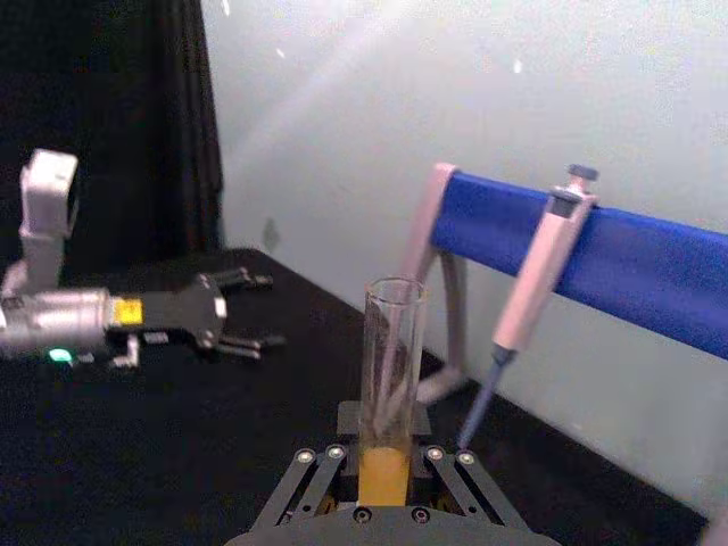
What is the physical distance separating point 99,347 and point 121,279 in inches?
17.52

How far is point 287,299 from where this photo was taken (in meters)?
0.73

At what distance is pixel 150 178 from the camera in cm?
93.8

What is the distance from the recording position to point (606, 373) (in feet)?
1.44

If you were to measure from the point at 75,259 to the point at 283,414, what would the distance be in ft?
2.17

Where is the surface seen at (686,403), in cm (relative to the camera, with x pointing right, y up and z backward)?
(28.6, -11.4, -39.0)

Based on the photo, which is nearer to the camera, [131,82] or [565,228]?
[565,228]

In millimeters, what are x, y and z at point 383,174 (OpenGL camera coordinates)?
(31, 135, -613)

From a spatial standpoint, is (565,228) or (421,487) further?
(565,228)

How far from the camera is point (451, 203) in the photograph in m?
0.40

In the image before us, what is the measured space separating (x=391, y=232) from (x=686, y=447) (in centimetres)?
40.0

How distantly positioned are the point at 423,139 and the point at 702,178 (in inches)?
11.46

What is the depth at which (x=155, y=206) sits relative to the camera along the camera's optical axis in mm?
963

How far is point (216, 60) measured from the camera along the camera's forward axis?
0.88 metres

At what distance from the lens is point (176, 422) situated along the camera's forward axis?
46.1 centimetres

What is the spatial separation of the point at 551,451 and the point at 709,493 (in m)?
0.13

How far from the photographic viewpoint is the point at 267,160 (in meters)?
0.83

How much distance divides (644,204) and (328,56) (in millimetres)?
466

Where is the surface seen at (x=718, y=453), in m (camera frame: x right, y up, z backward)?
(0.306, -0.155, -0.381)

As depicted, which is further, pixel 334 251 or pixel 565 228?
pixel 334 251

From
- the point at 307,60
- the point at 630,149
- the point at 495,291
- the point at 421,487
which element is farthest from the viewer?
the point at 307,60

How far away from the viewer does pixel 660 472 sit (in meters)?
0.42

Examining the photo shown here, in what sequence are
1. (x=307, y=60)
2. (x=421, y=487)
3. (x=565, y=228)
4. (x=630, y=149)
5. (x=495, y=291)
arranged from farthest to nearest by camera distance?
1. (x=307, y=60)
2. (x=495, y=291)
3. (x=630, y=149)
4. (x=565, y=228)
5. (x=421, y=487)
